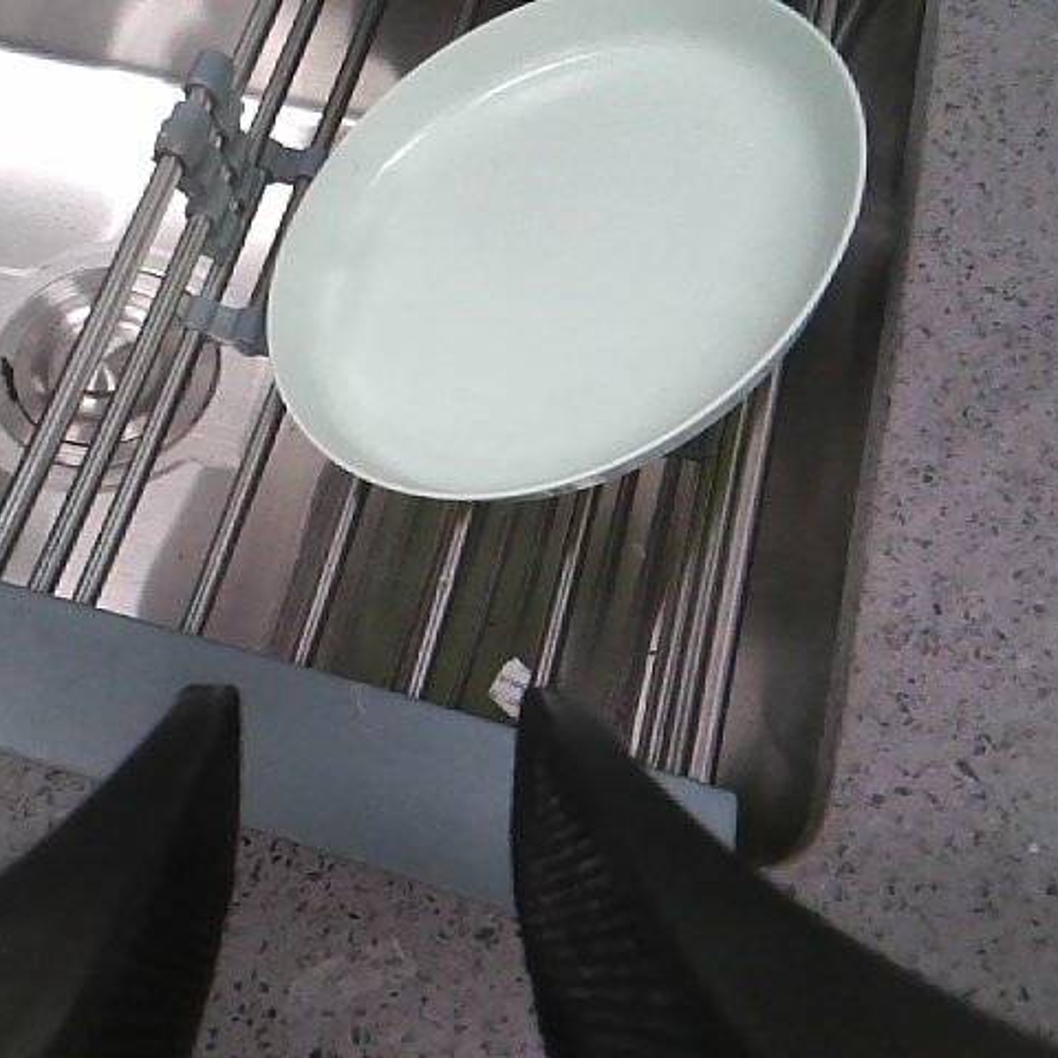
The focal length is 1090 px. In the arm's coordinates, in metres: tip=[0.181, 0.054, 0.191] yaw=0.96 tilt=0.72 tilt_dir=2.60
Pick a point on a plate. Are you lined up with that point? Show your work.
Plate: pixel (560, 243)
Where the gripper would land if lowered straight down: (404, 829)
Error right in the image ≈ 0.047 m
Error up in the image ≈ 0.182 m
Image right, in the arm's axes = (cos(yaw), sin(yaw)) = (cos(0.96), sin(0.96)) = (0.574, 0.819)
Image up, in the arm's axes = (-sin(yaw), cos(yaw)) = (-0.819, 0.574)
Move = error right * image right + error up * image up = 0.047 * (0.574, 0.819) + 0.182 * (-0.819, 0.574) = (-0.122, 0.143) m
Goal = tip + move = (0.181, 0.054) + (-0.122, 0.143) = (0.059, 0.197) m
Distance to move = sqrt((-0.122)^2 + 0.143^2) = 0.188 m
Lined up (within 0.02 m)? 0.188 >= 0.02, so no
